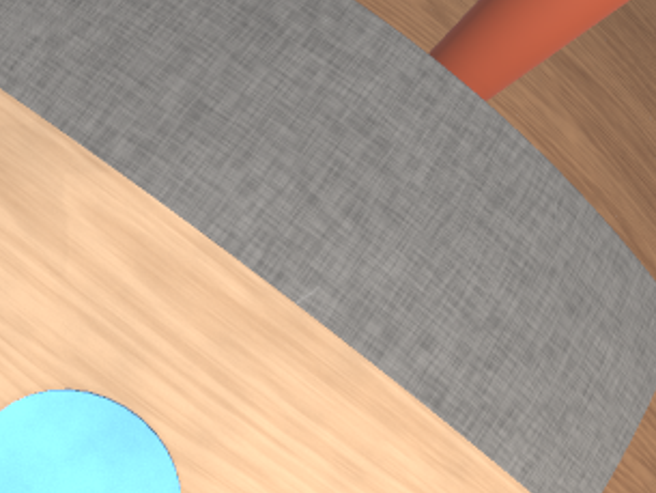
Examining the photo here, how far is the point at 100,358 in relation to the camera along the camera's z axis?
19.1cm

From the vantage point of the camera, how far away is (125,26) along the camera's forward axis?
0.212 metres

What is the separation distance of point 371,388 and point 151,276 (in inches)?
4.01

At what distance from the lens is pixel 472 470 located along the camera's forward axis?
8.96 inches

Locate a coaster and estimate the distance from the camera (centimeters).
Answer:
[74, 491], 17.7 centimeters

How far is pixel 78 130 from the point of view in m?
0.201

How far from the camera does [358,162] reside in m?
0.230

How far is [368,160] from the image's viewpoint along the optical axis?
0.761ft

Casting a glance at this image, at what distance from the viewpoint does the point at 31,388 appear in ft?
0.597

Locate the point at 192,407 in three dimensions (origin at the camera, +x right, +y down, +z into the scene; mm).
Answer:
(-53, 64, 198)

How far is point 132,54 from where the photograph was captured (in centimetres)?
21.1

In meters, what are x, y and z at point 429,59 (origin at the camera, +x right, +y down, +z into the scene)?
(0.052, -0.090, 0.248)
